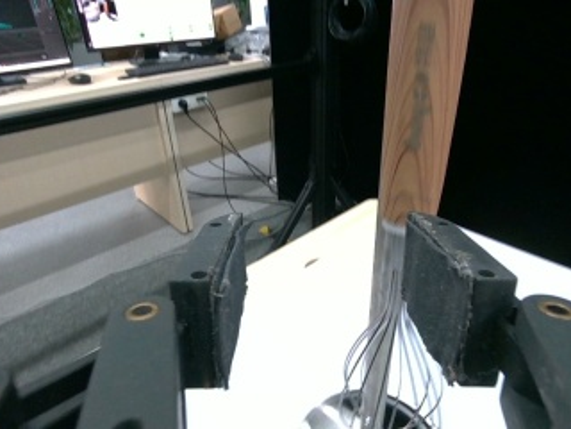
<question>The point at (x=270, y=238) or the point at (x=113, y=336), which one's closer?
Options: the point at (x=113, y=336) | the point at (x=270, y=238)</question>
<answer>the point at (x=113, y=336)</answer>
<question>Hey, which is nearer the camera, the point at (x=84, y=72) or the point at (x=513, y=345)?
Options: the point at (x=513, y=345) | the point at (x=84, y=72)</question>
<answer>the point at (x=513, y=345)</answer>
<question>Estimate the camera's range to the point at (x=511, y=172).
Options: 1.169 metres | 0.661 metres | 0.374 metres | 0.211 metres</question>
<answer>1.169 metres</answer>
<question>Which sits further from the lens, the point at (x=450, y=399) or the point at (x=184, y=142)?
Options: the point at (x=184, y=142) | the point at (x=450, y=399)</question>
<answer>the point at (x=184, y=142)</answer>
